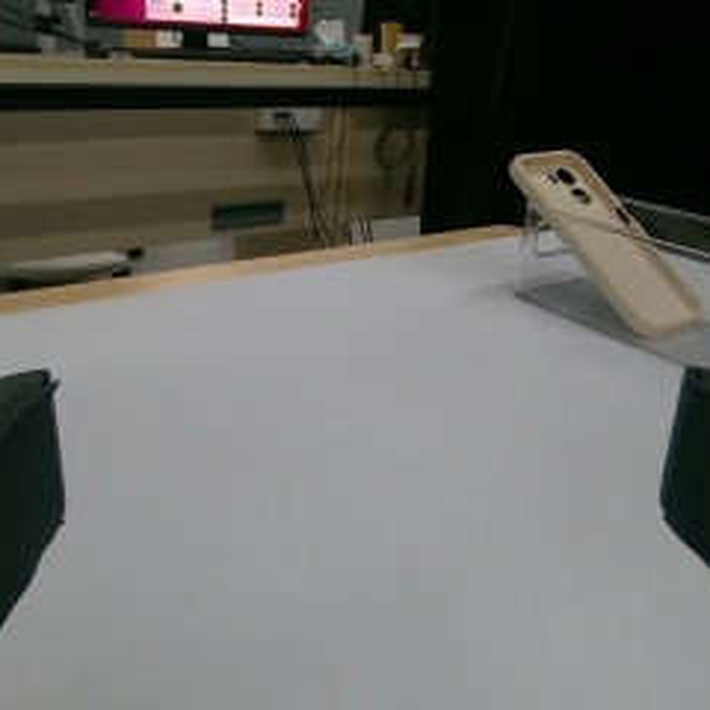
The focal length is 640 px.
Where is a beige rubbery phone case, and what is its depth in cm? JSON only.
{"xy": [649, 294], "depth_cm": 45.4}
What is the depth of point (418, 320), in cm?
45.3
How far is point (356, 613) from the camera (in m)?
0.213
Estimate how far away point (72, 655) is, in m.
0.193
